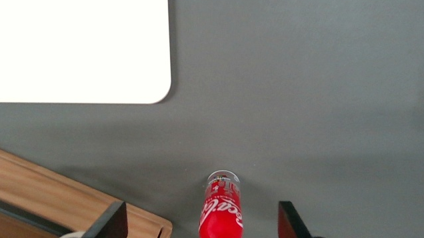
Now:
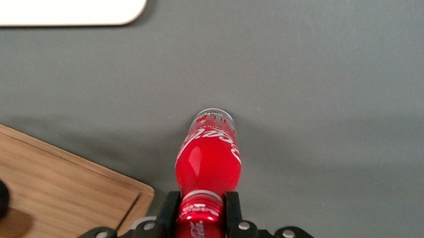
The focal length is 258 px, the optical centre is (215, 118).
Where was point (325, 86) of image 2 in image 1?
[311, 149]
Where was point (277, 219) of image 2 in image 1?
out of view
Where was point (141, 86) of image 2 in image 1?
[165, 146]
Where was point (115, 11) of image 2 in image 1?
[146, 91]
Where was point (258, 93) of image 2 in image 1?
[257, 154]
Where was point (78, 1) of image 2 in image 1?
[117, 83]
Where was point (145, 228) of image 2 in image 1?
on the gripper
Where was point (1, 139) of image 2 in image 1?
[55, 188]
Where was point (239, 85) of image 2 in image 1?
[243, 147]
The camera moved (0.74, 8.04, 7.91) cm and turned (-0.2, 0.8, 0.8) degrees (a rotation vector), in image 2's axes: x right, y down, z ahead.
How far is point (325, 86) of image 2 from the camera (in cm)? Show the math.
Same point in image 1: (311, 149)
Lens distortion: small
Without the rotation = (311, 149) rotated by (0.2, -0.8, -0.8) degrees = (307, 147)
Shift in y = 147 − 86 = 61 px
Pixels from centre = 147 − 118 = 29 px
Depth = (focal length × move down − pixels from centre × move ahead) / shift = (258 × 8.04 − 29 × 7.91) / 61 = (2074.32 − 229.39) / 61 = 1844.93 / 61 = 30.2 cm
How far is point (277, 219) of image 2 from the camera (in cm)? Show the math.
Same point in image 1: out of view, so can't triangulate
Depth by eye ≈ 34.7 cm
